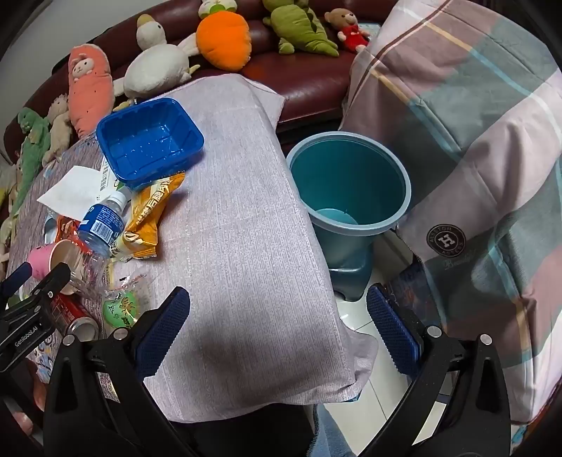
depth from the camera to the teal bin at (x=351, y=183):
50.3 centimetres.
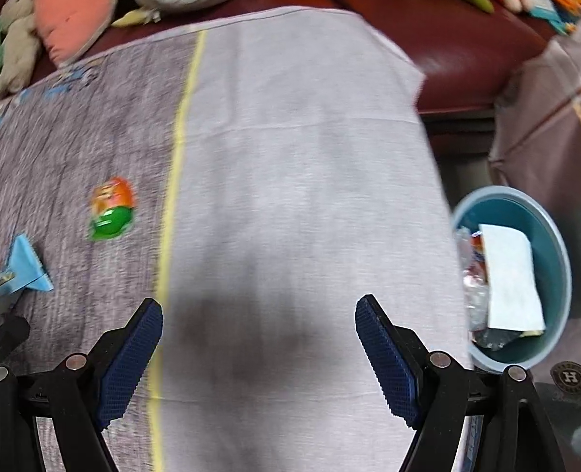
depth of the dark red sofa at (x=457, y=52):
43.5 centimetres.
